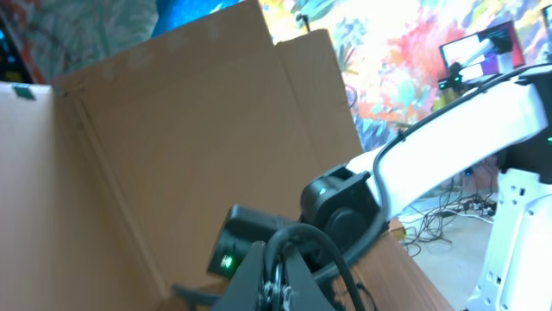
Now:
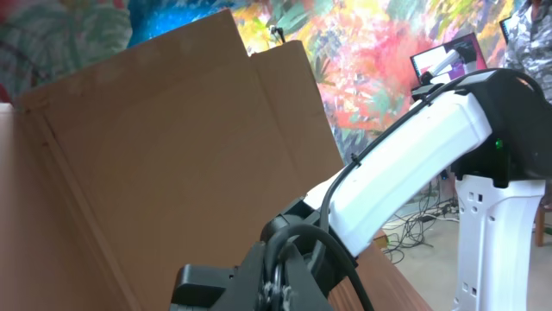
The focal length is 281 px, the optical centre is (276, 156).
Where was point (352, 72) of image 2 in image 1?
[377, 61]
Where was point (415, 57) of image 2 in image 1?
[444, 46]
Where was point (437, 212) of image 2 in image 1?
[458, 207]
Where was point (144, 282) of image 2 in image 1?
[168, 258]
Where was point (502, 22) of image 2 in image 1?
[544, 9]
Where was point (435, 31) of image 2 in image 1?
[468, 19]
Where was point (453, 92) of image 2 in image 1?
moved
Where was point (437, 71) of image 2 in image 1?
[468, 61]
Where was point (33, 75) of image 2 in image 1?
[65, 59]
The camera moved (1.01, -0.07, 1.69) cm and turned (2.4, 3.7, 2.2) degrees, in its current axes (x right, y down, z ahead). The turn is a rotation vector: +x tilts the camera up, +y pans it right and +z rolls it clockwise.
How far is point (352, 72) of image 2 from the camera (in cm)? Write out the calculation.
Same point in image 1: (377, 61)
Lens distortion: small
Corrected for the turn = (377, 61) rotated by (-2.4, -3.7, -2.2) degrees = (352, 72)
Shift in x = 352 - 352 = 0 px, too small to triangulate
Depth ~ 248.5 cm
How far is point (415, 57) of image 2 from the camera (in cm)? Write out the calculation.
Same point in image 1: (444, 46)
Lens distortion: small
Corrected for the turn = (444, 46) rotated by (-2.4, -3.7, -2.2) degrees = (414, 57)
Shift in x = 414 - 415 = -1 px, too small to triangulate
Depth ~ 239.3 cm
